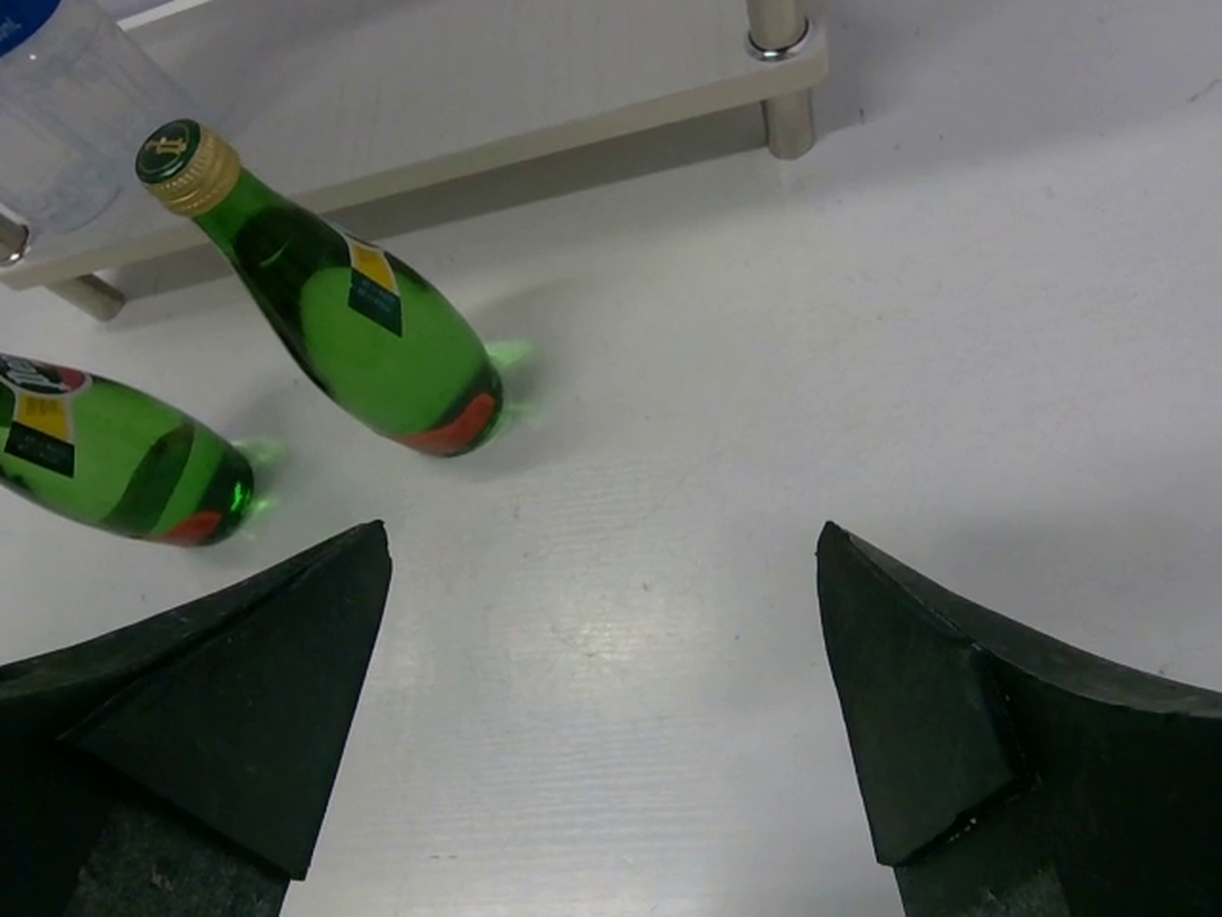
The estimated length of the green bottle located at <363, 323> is 18.4 cm.
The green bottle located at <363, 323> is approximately 4.7 cm in width.
